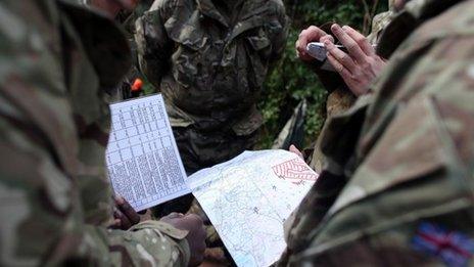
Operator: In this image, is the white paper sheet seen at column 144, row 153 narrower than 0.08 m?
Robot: No
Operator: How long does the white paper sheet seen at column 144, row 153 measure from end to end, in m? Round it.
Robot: That's around 0.3 m.
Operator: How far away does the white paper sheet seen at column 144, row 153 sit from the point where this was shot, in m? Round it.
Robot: 2.2 m.
